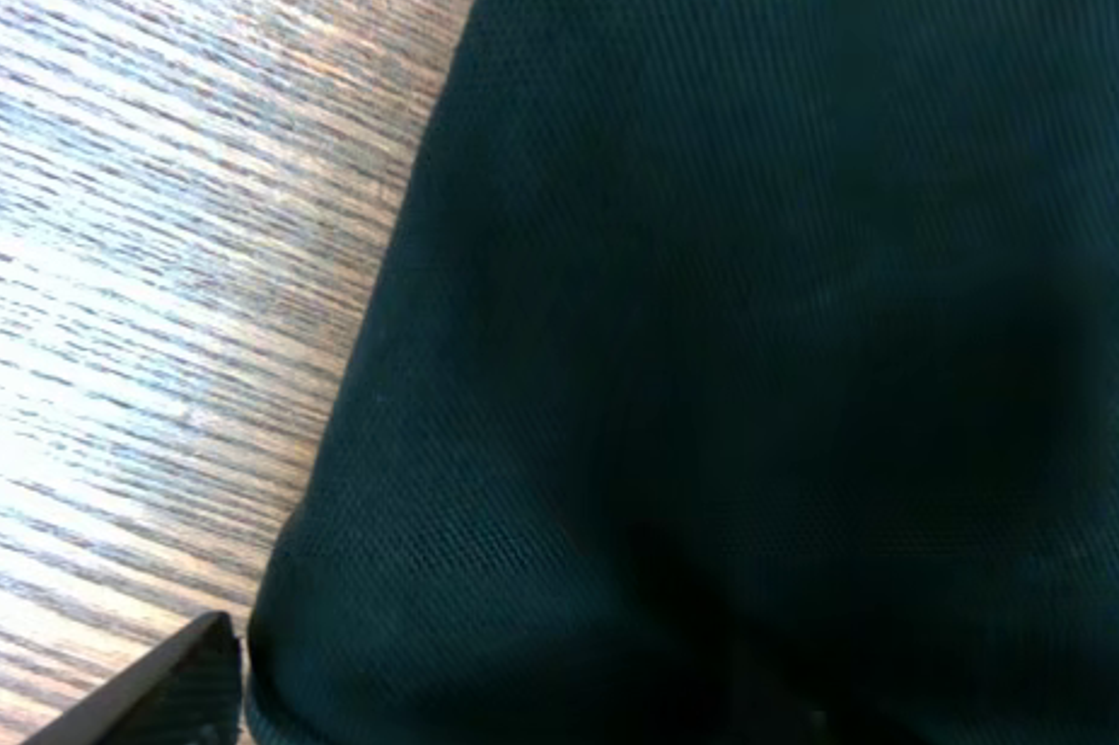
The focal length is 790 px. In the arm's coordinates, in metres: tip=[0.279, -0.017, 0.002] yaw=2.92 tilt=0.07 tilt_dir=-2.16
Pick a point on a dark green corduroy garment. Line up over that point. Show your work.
Dark green corduroy garment: pixel (813, 335)
Going straight down, the gripper lands at: (481, 651)
Gap right in the picture ≈ 0.038 m
Gap up in the picture ≈ 0.038 m
Picture right, in the arm's axes = (cos(yaw), sin(yaw)) = (cos(2.92), sin(2.92)) = (-0.976, 0.220)
Picture up, in the arm's axes = (-sin(yaw), cos(yaw)) = (-0.220, -0.976)
Move = gap right × picture right + gap up × picture up = 0.038 × (-0.976, 0.220) + 0.038 × (-0.220, -0.976) = (-0.045, -0.029) m
Target = tip + move = (0.279, -0.017) + (-0.045, -0.029) = (0.234, -0.046) m
Length of the move = √((-0.045)² + (-0.029)²) = 0.054 m
Lined up before the move (within 0.02 m)? 0.054 ≥ 0.02, so no
